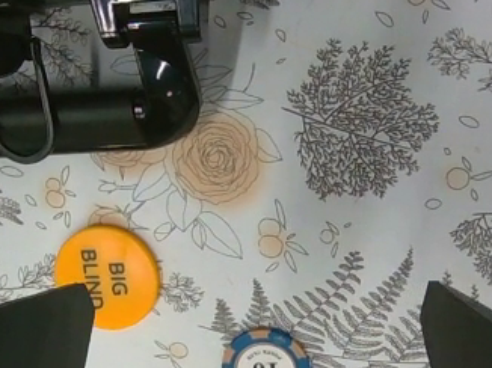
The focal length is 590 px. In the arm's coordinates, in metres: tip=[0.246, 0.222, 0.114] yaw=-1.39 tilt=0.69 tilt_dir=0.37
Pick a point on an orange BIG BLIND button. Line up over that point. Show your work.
Orange BIG BLIND button: at (106, 260)
Spot straight below the gripper: (291, 221)
Offset right in the image ≈ -0.081 m
Offset up in the image ≈ -0.018 m
Image right, in the arm's axes = (cos(yaw), sin(yaw)) = (cos(-1.39), sin(-1.39)) = (0.180, -0.984)
Image up, in the arm's axes = (-sin(yaw), cos(yaw)) = (0.984, 0.180)
Move = offset right * image right + offset up * image up = -0.081 * (0.180, -0.984) + (-0.018) * (0.984, 0.180) = (-0.032, 0.076) m
New position = tip + move = (0.246, 0.222) + (-0.032, 0.076) = (0.214, 0.298) m
Distance to move = sqrt((-0.032)^2 + 0.076^2) = 0.082 m
Lined up before moving (within 0.02 m)? 0.082 >= 0.02, so no
